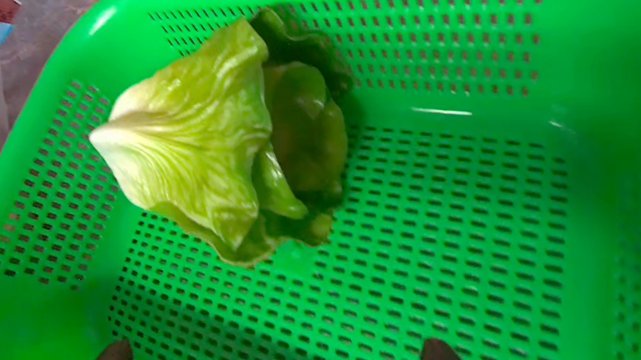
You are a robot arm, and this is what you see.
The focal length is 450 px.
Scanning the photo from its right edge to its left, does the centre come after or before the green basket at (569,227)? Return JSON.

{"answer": "after"}

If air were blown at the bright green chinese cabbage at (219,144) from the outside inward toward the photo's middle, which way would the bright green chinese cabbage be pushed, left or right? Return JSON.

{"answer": "right"}

